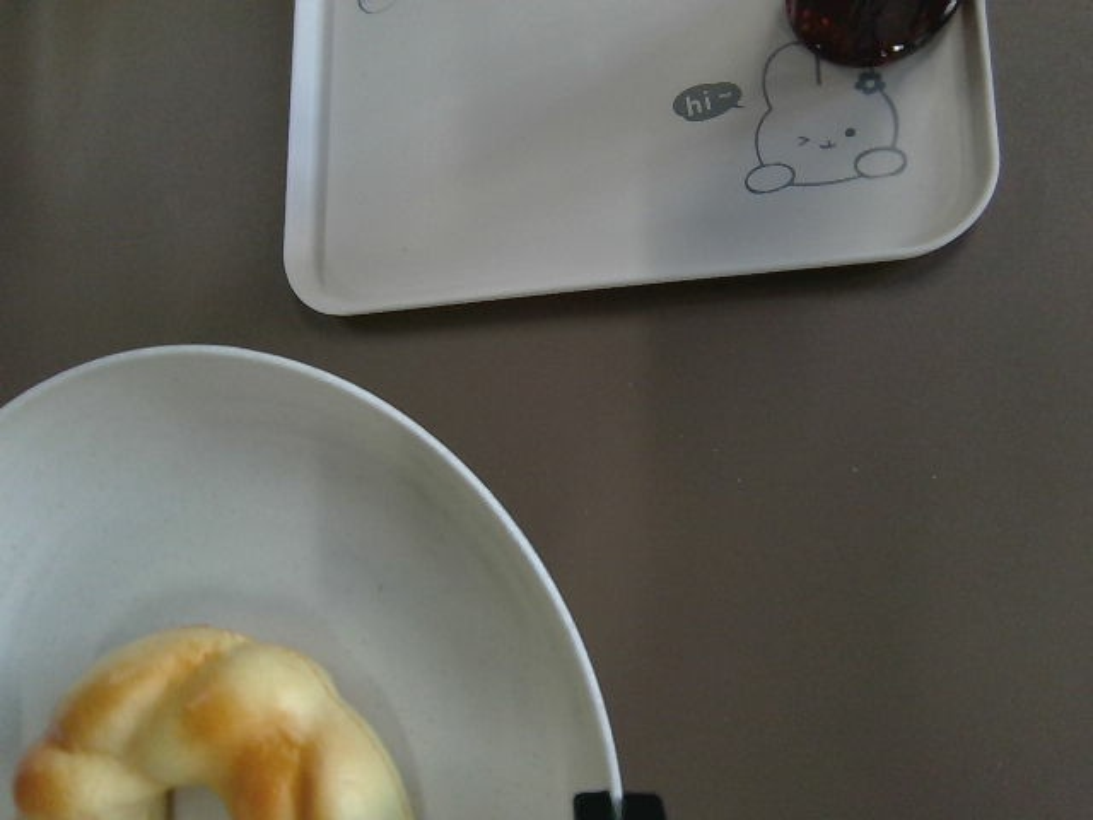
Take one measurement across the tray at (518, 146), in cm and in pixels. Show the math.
Physical size ~ 30.7 cm
Edges: (289, 157), (998, 157)
Size in pixels = 998 - 289 = 709 px
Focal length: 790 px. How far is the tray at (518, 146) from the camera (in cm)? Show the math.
Depth = focal length * physical size / size in pixels = 790 * 30.7 / 709 = 34.2 cm
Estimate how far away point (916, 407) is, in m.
0.290
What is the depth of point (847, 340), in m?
0.300
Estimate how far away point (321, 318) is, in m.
0.382
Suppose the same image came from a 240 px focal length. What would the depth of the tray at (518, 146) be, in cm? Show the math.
Depth = focal length * physical size / size in pixels = 240 * 30.7 / 709 = 10.4 cm
